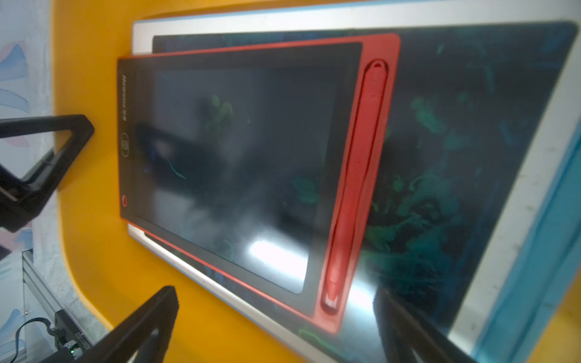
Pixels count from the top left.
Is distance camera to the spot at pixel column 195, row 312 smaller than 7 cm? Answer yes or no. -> no
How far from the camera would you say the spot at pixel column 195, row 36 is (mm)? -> 133 mm.
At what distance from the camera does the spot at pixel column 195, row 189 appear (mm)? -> That's 151 mm.
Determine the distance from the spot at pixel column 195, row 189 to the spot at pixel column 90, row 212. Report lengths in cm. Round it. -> It's about 12 cm.
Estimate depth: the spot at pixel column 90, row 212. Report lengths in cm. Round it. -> Maybe 19 cm.
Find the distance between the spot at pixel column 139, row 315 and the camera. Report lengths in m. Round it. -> Maybe 0.08 m.
